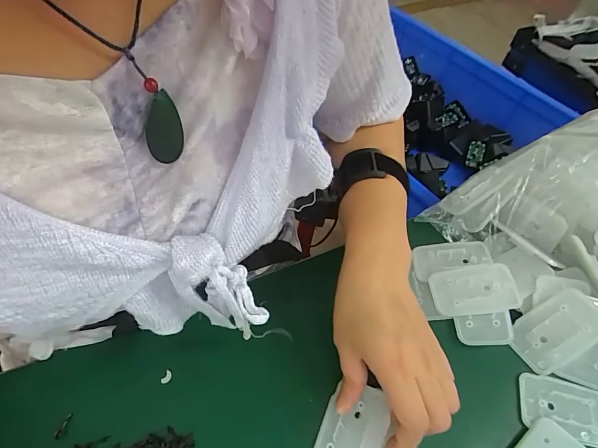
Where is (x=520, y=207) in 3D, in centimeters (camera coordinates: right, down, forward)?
(20.4, -1.4, 33.7)

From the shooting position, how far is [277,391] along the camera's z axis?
0.909 feet

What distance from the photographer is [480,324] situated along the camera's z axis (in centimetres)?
30.2

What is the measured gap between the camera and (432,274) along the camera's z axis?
0.33 m

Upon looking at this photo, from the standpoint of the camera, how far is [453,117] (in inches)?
30.95

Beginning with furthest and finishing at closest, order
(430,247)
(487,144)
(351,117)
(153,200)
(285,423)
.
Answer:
(487,144) → (430,247) → (351,117) → (285,423) → (153,200)

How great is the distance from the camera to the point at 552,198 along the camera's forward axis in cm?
31.6

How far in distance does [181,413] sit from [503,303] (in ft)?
0.92

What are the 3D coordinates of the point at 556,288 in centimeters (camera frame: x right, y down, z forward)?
(21.3, 5.4, 29.9)

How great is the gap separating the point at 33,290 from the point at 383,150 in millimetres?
272

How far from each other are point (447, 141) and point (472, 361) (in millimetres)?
562

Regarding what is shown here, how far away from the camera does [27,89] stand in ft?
0.47

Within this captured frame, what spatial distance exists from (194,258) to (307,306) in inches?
6.09

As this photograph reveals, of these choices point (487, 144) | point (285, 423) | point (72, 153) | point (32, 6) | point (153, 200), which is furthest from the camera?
point (487, 144)

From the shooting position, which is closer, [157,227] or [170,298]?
[157,227]

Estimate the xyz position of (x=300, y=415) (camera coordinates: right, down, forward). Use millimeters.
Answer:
(1, 148, 268)

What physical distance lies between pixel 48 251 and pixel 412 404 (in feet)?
0.72

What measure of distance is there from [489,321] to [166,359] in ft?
0.89

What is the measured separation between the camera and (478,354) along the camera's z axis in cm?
29.9

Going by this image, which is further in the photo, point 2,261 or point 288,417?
point 288,417

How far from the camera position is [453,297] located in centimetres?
31.4

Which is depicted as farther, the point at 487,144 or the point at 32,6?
the point at 487,144

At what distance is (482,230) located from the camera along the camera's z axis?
0.35 m
